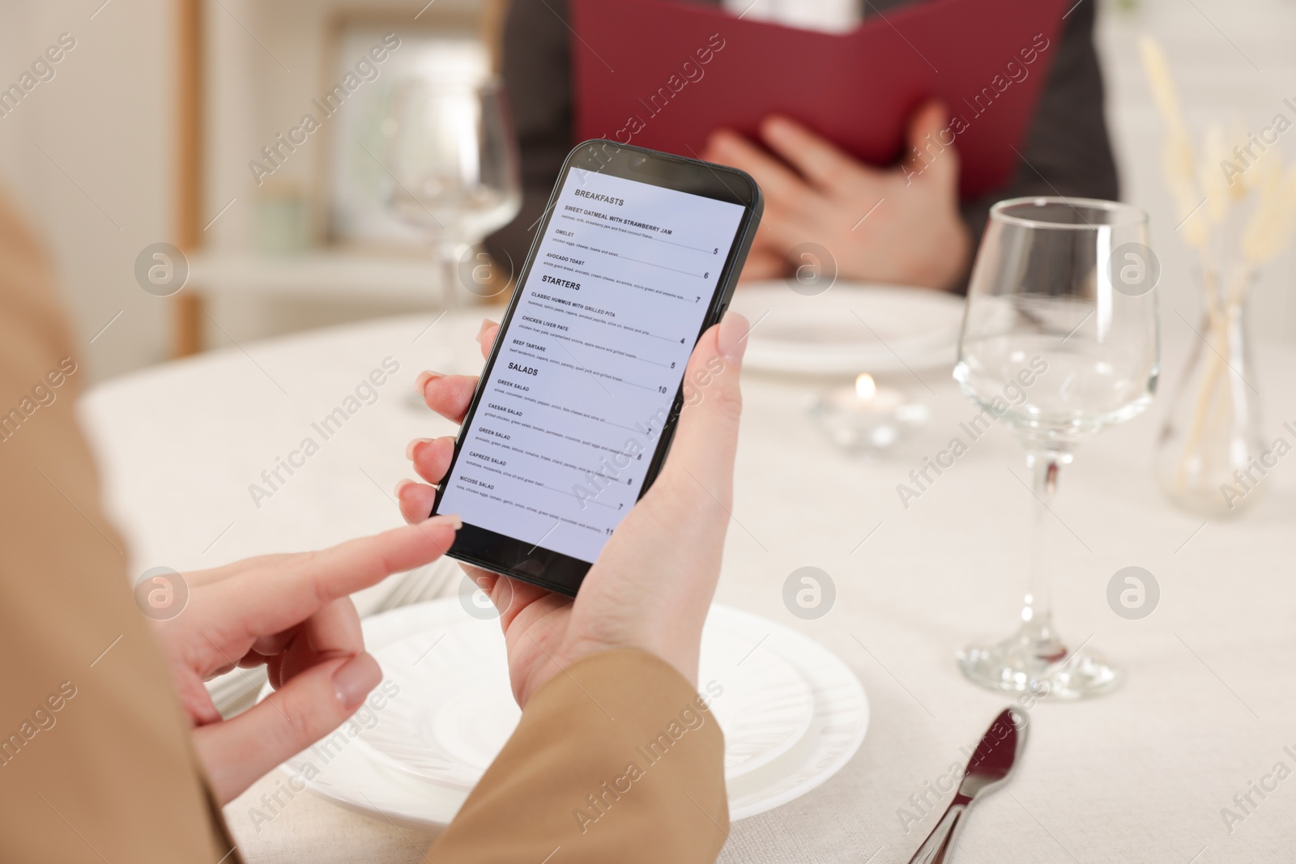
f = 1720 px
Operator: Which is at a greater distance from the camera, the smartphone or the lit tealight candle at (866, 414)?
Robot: lit tealight candle
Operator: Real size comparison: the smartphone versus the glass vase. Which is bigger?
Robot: smartphone
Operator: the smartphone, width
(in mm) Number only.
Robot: 69
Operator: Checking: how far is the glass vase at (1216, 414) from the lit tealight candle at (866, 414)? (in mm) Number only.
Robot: 172
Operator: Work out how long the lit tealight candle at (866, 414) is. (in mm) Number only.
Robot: 59
